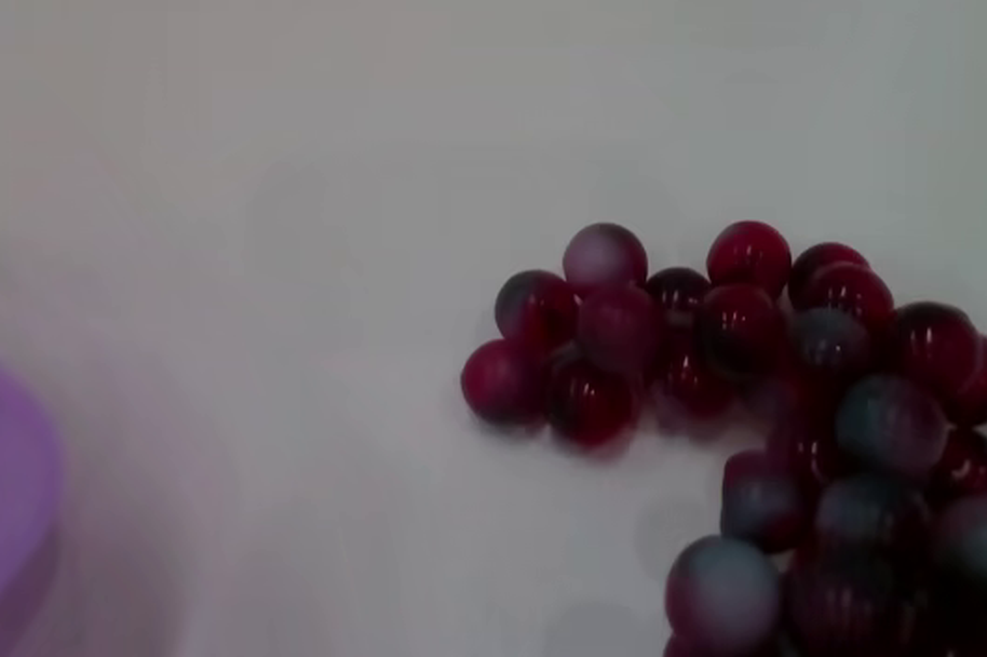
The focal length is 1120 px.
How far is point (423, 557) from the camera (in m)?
0.229
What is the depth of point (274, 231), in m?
0.288
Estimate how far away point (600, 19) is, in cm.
33.0
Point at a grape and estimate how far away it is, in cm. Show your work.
Location: (604, 255)
Edge pixels: (562, 265), (643, 249)
Apparent span = √((643 − 562)² + (265 − 249)²) = 83 px
Actual span ≈ 1.8 cm
Depth = focal length × actual span ÷ apparent span = 1120 × 1.8 ÷ 83 = 24.3 cm
